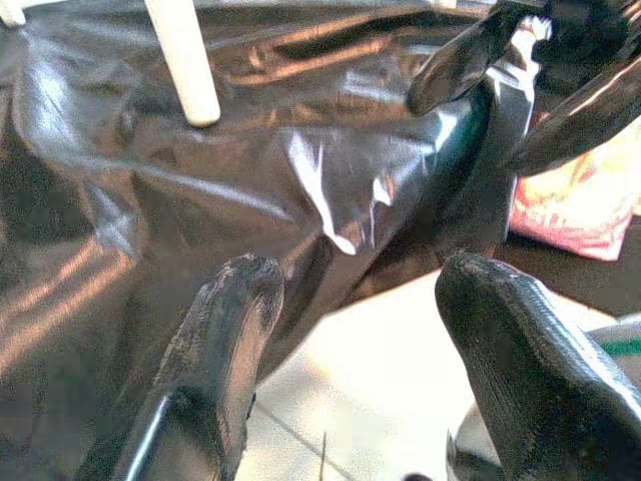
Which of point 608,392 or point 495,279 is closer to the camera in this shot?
point 608,392

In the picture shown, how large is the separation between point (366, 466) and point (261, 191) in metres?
0.720

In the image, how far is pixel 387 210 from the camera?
26.3 centimetres

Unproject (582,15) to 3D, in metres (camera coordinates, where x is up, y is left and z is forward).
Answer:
(0.096, -0.107, 0.171)

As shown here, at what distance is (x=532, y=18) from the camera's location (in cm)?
21.4

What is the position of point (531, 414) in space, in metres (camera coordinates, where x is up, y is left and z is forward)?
(-0.028, -0.033, 0.066)

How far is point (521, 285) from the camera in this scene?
0.244 feet

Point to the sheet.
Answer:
(301, 170)

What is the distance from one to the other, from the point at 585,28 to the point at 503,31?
0.047 meters

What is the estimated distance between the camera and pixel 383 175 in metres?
0.257

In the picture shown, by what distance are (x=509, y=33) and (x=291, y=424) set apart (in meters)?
0.798

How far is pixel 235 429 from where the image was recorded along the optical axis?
0.070 metres

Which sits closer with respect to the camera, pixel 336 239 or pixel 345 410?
pixel 336 239

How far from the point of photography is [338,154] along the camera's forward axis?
0.833 ft

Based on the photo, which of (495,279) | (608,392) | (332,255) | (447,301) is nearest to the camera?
(608,392)

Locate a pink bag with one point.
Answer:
[571,210]

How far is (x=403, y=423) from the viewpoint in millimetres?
815

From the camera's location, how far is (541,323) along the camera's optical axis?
2.60 inches

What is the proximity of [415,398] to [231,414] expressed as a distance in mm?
852
